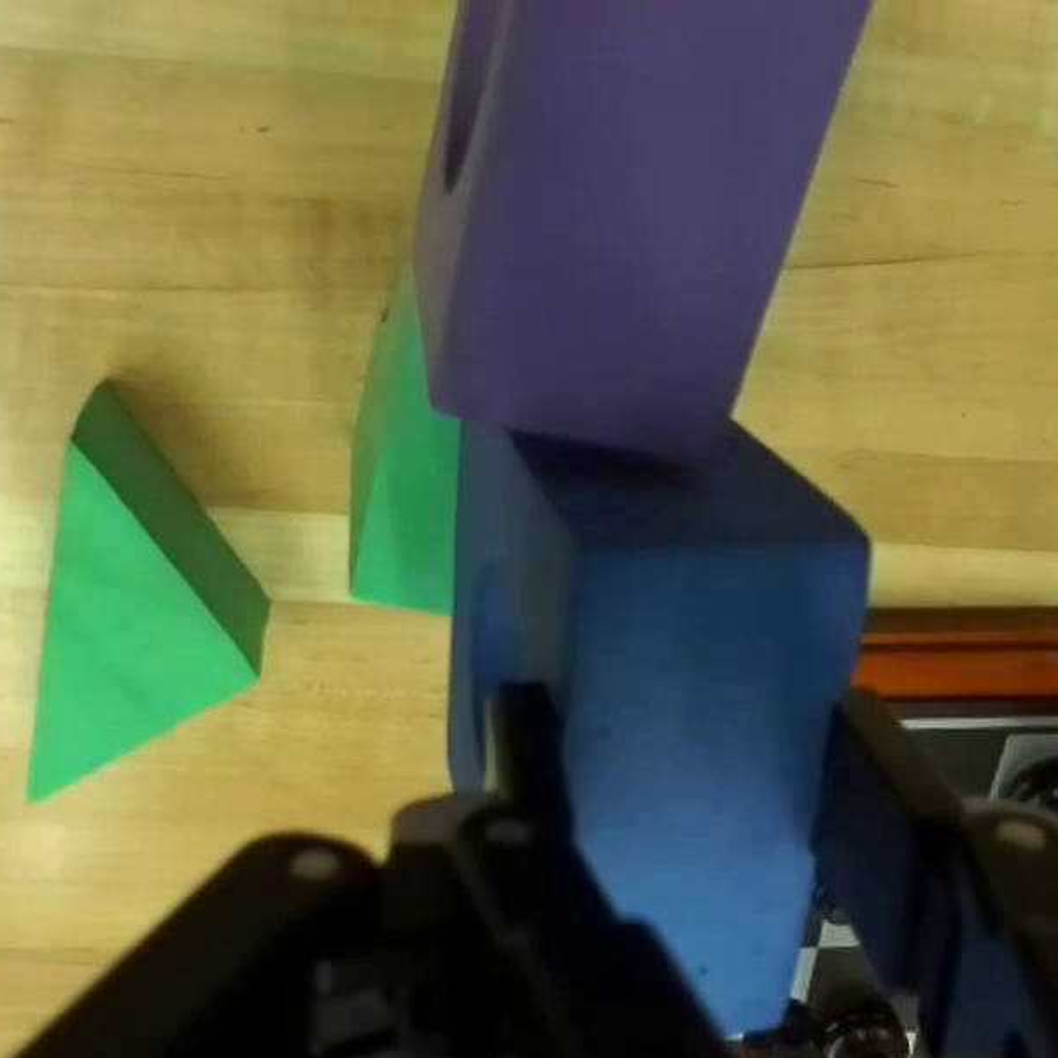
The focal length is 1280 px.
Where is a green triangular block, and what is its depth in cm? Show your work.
Location: (156, 606)
Edges: (49, 589), (266, 613)
Size in the image = √((266 - 49)² + (613 - 589)²) = 218 px
Real size ≈ 5.4 cm
Distance from the camera = focal length · real size / size in the image = 1280 · 5.4 / 218 = 31.7 cm
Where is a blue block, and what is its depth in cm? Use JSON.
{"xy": [663, 584], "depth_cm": 14.6}
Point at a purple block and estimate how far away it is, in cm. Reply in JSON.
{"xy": [633, 125], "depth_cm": 13.8}
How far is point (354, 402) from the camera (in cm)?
31.4
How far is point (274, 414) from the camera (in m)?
0.31
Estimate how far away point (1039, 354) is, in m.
0.32
